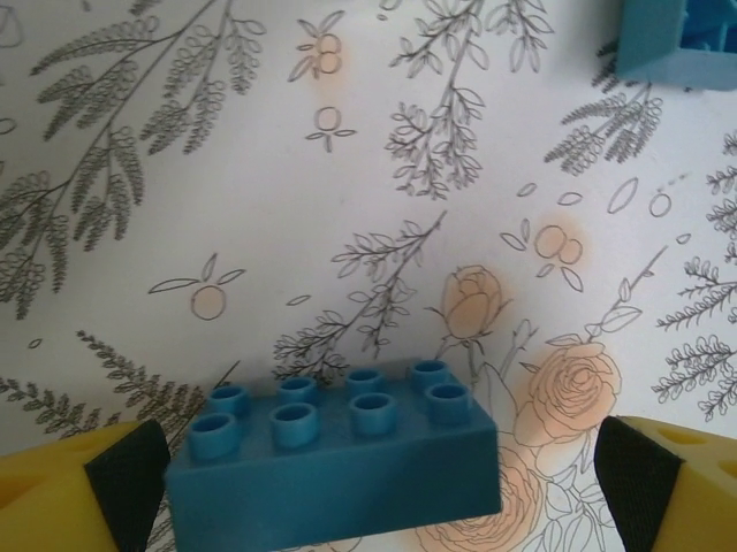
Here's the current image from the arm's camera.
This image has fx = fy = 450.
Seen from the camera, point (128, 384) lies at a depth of 10.8 cm.
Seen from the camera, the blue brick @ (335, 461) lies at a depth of 8.4 cm.
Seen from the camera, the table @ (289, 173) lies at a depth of 10.6 cm.
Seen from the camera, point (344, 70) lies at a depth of 10.5 cm.
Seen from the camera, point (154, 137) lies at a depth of 10.2 cm.
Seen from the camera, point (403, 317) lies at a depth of 11.4 cm.
